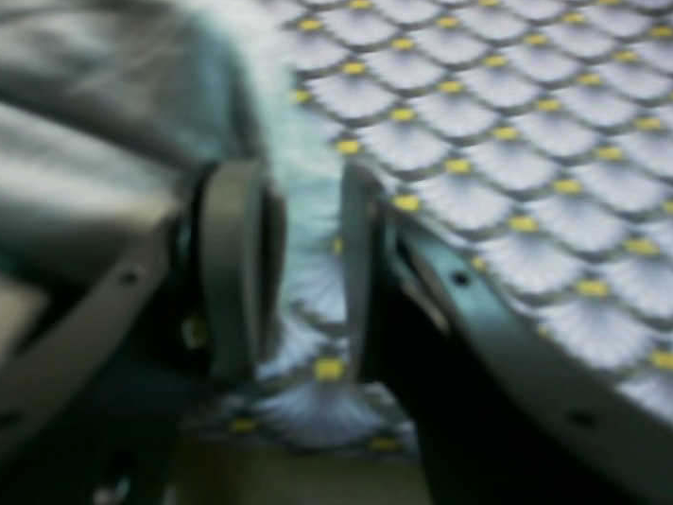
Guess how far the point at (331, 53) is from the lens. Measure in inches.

8.1 inches

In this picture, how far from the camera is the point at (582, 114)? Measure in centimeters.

20.8 centimeters

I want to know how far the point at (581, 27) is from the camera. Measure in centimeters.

23.7 centimeters

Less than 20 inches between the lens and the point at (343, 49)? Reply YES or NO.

YES

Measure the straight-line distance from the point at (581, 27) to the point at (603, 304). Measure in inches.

5.5 inches

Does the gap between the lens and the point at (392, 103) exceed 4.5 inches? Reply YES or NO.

YES

